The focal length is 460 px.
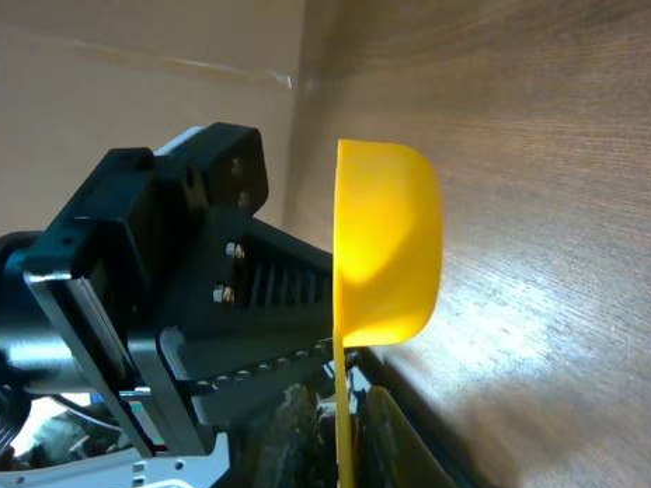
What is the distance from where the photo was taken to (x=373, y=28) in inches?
21.25

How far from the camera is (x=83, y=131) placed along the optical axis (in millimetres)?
778

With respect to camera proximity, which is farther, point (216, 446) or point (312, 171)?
point (312, 171)

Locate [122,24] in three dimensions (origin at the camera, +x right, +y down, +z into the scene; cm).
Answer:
(-33.4, -36.2, 75.3)

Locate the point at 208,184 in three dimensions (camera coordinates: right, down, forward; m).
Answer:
(-0.045, -0.023, 0.177)

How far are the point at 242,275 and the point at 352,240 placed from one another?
55 mm

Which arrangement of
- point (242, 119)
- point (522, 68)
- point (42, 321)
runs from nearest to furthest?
point (42, 321), point (522, 68), point (242, 119)

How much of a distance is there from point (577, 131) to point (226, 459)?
32.4 centimetres

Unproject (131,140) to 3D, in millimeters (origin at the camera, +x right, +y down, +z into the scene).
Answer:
(-338, -180, 801)

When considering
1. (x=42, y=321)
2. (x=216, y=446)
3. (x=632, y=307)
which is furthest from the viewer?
(x=216, y=446)

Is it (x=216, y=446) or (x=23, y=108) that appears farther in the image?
(x=23, y=108)

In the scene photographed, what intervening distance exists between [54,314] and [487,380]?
29.7 centimetres

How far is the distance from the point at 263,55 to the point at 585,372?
753mm

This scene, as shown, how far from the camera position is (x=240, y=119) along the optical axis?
844mm

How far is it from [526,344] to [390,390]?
0.203 metres

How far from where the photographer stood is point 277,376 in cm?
15.1

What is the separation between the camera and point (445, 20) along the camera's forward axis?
398 millimetres

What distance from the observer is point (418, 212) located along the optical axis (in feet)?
0.406

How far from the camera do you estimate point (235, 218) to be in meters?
0.169

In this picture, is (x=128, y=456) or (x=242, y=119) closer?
(x=128, y=456)

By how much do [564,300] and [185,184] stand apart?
9.09 inches

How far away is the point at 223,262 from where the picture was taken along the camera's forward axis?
15.2 cm

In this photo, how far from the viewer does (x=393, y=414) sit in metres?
0.078
